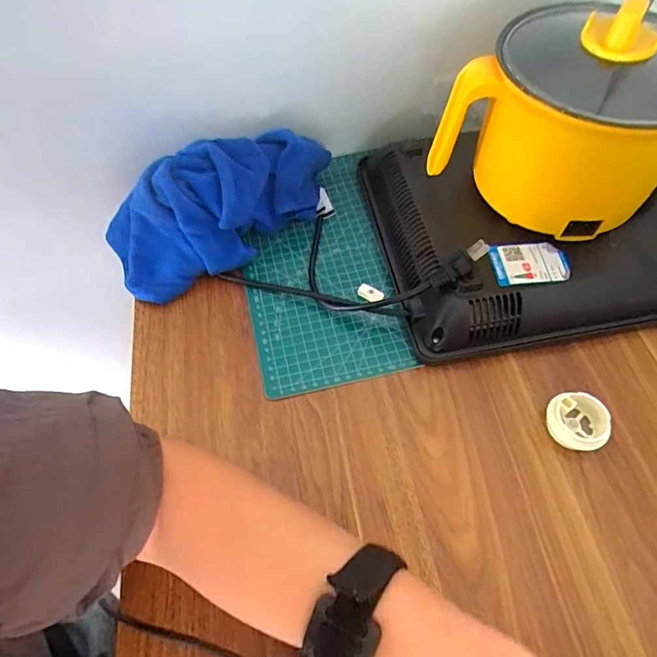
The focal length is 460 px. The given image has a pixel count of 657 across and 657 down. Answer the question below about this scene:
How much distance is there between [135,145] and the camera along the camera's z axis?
0.61 meters

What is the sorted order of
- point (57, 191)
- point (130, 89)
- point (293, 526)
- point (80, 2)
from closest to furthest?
1. point (293, 526)
2. point (80, 2)
3. point (130, 89)
4. point (57, 191)

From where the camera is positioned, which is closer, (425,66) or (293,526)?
(293,526)

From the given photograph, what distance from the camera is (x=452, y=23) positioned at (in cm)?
45.3

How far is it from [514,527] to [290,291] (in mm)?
280

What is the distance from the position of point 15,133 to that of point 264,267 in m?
0.48

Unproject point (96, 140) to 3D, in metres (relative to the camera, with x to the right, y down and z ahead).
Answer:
(-0.314, -0.255, 0.628)

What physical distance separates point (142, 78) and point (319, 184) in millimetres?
198

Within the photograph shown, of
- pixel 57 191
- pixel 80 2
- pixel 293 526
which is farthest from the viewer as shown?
pixel 57 191

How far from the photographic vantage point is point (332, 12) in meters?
0.31

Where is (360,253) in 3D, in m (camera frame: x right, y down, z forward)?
(0.034, -0.080, 0.489)

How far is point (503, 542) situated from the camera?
34.3 centimetres

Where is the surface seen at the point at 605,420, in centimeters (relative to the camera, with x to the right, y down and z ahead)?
(22.0, 7.3, 36.8)

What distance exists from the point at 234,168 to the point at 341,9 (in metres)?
0.18

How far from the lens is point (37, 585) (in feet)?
0.72

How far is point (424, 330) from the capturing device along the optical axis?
41.4 centimetres

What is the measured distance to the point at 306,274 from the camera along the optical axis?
18.69 inches

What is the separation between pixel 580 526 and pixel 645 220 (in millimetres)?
308

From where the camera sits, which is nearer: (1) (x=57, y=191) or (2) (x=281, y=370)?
(2) (x=281, y=370)

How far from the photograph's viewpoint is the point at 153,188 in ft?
1.43

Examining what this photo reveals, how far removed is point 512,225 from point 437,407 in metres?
0.18

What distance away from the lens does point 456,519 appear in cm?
35.0

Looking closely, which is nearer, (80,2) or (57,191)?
(80,2)
